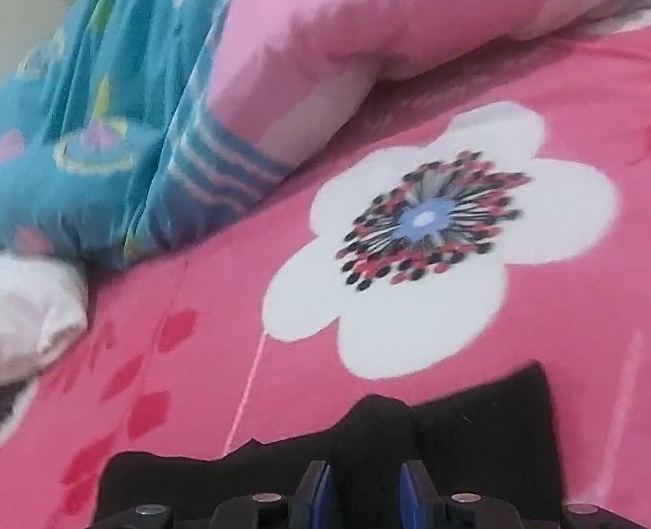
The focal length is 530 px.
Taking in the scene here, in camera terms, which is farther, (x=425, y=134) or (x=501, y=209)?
(x=425, y=134)

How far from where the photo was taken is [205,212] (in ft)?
1.659

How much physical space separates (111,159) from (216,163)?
18.8cm

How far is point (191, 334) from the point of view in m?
0.416

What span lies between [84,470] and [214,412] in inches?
5.32

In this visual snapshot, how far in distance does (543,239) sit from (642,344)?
0.094m

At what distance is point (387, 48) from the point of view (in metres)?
0.422

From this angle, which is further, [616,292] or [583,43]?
[583,43]

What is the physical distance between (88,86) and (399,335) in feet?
2.036

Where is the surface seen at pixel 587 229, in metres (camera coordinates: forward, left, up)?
(0.252, -0.134, 0.022)

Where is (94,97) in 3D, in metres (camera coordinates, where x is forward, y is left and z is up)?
(0.653, 0.313, 0.235)

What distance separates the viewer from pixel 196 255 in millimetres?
517

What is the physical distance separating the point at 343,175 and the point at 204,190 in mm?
133

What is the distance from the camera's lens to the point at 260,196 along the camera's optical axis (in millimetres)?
503

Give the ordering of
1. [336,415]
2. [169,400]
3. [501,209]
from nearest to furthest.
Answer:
[336,415], [501,209], [169,400]

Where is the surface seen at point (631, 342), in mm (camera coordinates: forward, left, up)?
(187, -123, -28)

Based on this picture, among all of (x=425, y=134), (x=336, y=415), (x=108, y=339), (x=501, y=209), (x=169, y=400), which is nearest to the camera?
(x=336, y=415)

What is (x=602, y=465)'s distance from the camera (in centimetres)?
15.4

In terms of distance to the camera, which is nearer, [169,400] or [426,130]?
[169,400]

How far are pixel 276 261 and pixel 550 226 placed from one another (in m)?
0.218

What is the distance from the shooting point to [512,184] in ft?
1.041

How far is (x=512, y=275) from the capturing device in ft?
0.844

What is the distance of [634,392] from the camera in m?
0.169
